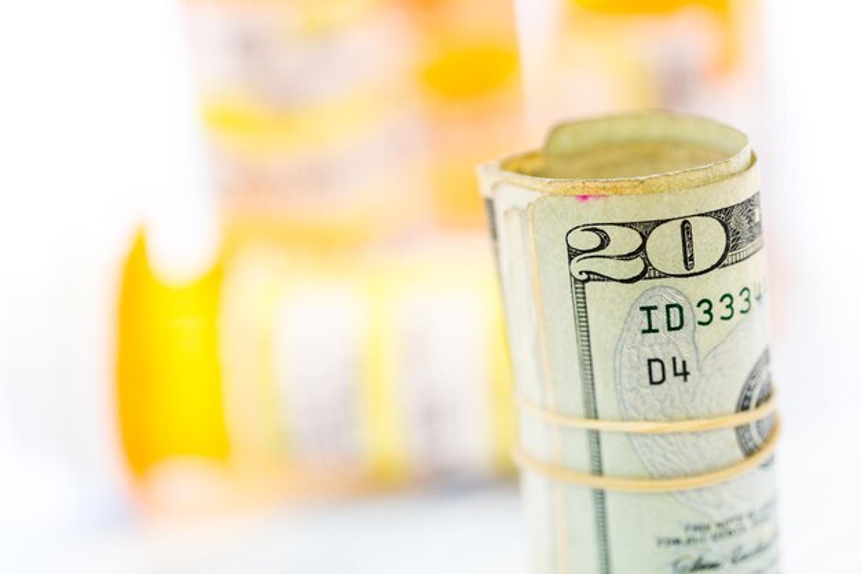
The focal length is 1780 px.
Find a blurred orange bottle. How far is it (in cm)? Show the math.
Pixel: (169, 375)
Edges: (142, 231), (180, 493)
Apparent size = sqrt((180 - 142)^2 + (493 - 231)^2) = 265 px
Real size: about 4.9 cm
Depth = focal length * real size / apparent size = 1780 * 4.9 / 265 = 32.9 cm
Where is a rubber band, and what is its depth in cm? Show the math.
Pixel: (648, 483)
Edges: (521, 467), (772, 453)
Apparent size = sqrt((772 - 521)^2 + (467 - 453)^2) = 251 px
Real size: about 3.1 cm
Depth = focal length * real size / apparent size = 1780 * 3.1 / 251 = 22.0 cm
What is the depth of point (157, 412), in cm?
32.9
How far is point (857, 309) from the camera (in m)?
0.370
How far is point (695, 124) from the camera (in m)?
0.226
